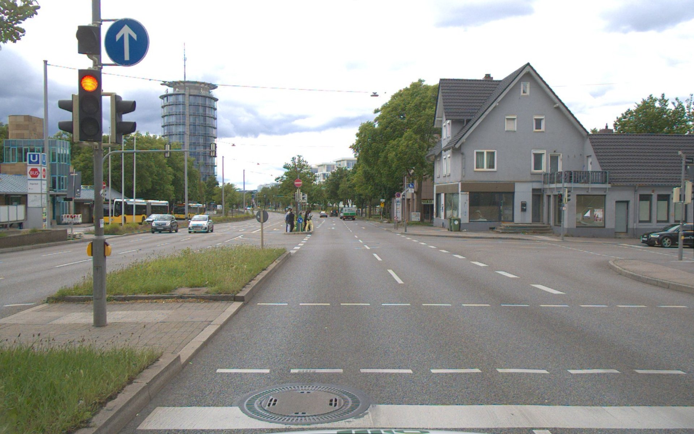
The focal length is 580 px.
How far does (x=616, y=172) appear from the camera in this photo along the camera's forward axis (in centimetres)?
4082

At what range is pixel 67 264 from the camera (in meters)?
18.5

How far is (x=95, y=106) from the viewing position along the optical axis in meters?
7.39

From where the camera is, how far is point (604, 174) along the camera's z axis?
39852 millimetres

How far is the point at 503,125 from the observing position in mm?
43900

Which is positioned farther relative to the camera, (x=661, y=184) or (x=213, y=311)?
(x=661, y=184)

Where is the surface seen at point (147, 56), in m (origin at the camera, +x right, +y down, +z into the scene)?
(-2.66, -1.93, 7.56)

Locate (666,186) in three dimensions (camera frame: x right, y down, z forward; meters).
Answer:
(21.53, -1.78, 40.05)

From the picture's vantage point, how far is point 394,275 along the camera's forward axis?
14611 millimetres

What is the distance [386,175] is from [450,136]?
46.3 ft

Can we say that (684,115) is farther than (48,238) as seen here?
Yes

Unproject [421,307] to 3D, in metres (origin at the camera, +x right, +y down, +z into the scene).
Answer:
(1.12, 1.47, 9.55)

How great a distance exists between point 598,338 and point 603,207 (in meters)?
36.0

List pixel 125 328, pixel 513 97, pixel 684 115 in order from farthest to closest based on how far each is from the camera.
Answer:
pixel 684 115 → pixel 513 97 → pixel 125 328

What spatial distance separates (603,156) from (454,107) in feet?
38.9

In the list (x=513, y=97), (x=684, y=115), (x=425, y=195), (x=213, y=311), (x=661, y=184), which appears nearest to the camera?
(x=213, y=311)

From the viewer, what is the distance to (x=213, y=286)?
10.5m

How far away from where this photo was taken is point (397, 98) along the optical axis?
6314 cm

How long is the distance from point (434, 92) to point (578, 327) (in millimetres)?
55058

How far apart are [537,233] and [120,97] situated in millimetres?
37524

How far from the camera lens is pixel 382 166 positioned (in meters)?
60.4

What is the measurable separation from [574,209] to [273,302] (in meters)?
34.2

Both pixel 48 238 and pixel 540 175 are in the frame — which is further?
pixel 540 175
